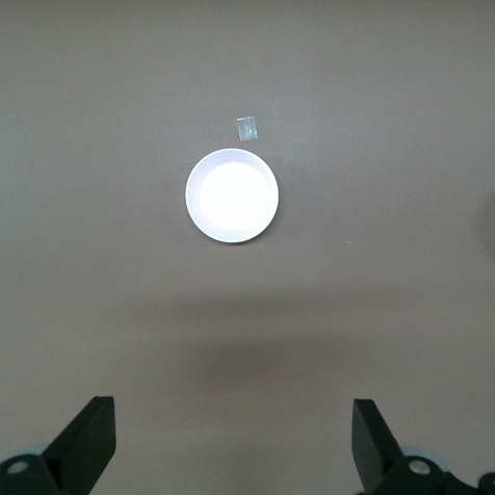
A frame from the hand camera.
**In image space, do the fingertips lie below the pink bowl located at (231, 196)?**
Yes

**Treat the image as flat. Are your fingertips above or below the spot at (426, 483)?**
Above

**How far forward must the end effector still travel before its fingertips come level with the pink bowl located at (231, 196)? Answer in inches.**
About 15.8 in

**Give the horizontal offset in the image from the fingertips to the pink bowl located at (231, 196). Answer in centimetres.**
Left by 3.1 cm

